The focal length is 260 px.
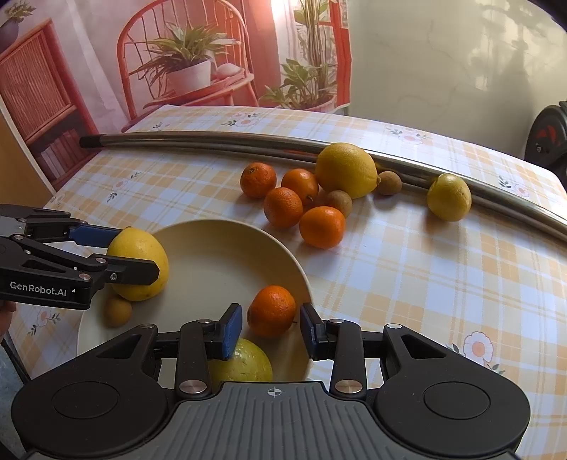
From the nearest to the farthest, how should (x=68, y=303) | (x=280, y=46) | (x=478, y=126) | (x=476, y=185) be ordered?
(x=68, y=303), (x=476, y=185), (x=280, y=46), (x=478, y=126)

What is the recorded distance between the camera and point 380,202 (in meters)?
0.25

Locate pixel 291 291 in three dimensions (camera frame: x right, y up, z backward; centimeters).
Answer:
(1.4, -3.1, -18.5)

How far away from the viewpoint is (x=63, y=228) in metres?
0.17

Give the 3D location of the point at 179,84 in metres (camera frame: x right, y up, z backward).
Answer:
(-0.275, 0.483, -0.639)

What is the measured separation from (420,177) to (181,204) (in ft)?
0.89

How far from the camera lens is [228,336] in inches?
3.96

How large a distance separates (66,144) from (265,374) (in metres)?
0.77

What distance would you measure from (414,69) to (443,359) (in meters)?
1.35

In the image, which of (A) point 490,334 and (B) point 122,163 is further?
(B) point 122,163

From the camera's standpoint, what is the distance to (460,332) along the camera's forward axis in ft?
0.52

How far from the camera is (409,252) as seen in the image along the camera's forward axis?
0.697 ft

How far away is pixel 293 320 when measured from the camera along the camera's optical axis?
0.561 ft

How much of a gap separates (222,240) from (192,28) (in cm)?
71.8

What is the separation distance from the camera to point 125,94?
565 mm

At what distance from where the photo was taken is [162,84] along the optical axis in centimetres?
61.3

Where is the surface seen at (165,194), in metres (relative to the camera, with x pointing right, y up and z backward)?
(-0.136, 0.068, -0.313)

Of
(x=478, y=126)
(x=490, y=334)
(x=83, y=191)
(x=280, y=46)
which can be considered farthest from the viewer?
(x=478, y=126)

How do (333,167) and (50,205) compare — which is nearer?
(333,167)

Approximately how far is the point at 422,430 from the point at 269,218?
0.21 metres

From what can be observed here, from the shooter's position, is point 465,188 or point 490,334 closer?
point 490,334

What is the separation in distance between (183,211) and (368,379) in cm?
24.7

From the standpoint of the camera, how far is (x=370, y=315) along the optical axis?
7.25 inches
